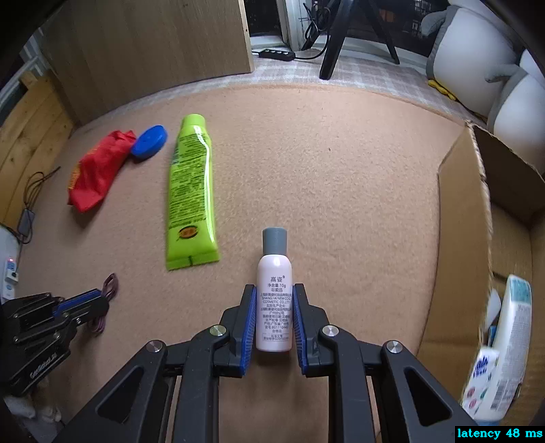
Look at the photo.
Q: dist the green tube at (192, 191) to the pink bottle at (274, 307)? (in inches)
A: A string stretched from the green tube at (192, 191) to the pink bottle at (274, 307) would measure 4.5 inches.
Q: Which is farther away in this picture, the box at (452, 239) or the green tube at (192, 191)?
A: Depth comparison of the box at (452, 239) and the green tube at (192, 191): the farther is the green tube.
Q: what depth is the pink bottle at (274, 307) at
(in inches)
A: From where the picture was taken, the pink bottle at (274, 307) is about 4.1 inches away.
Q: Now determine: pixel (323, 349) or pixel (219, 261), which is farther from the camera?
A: Out of pixel (323, 349) and pixel (219, 261), the one further from the camera is pixel (219, 261).
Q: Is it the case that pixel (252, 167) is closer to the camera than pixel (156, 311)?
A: No.
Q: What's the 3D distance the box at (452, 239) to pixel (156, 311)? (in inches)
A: The actual distance between the box at (452, 239) and pixel (156, 311) is close to 8.8 inches.
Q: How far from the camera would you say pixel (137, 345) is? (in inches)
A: Pixel (137, 345) lies at roughly 5.2 inches from the camera.
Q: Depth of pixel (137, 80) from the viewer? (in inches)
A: Looking through the camera, pixel (137, 80) is about 10.4 inches away.
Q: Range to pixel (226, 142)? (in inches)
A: Pixel (226, 142) is at a depth of 7.5 inches.
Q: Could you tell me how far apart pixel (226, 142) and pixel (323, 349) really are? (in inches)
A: The real-world distance between pixel (226, 142) and pixel (323, 349) is approximately 7.6 inches.
